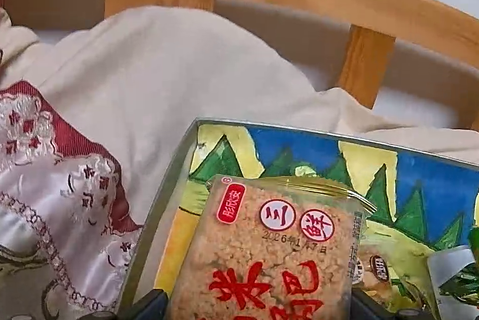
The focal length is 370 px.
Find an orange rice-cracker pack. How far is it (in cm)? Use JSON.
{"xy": [256, 318], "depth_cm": 13.8}
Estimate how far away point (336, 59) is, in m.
0.36
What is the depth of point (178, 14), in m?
0.30
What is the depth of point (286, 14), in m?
0.34
